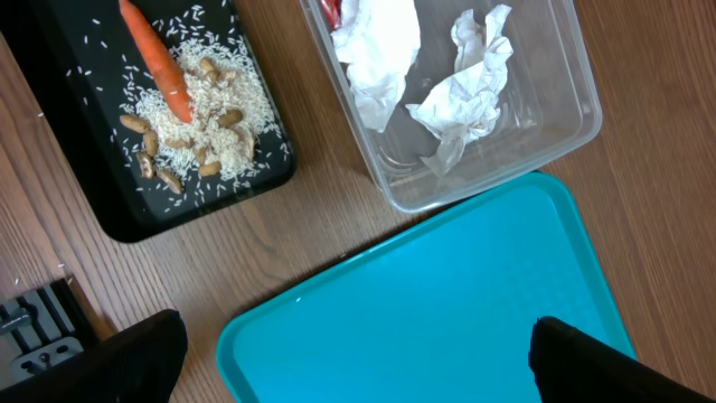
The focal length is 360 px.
Horizontal and vertical move so the jaws point at the black tray at pixel x=46, y=26? Tell me briefly.
286 mm left and 72 mm up should do it.
Work out whether, in its camera frame, the gripper shifts up or down to point straight at the carrot at pixel x=168, y=74. Tell me briefly.
Up, toward the carrot at pixel x=168, y=74.
Hey, is the small nut scrap at pixel x=165, y=175 within 220 mm of your fingertips right now?
no
how far do the fingers have to go forward to get to the carrot at pixel x=168, y=74
Tell me briefly.
267 mm forward.
Does the carrot at pixel x=168, y=74 appear on the left or right relative to the tool tip? Tell me briefly.
The carrot at pixel x=168, y=74? left.
By how much should the gripper move forward to bring its tips level with the black tray at pixel x=46, y=26? Tell me briefly.
294 mm forward.
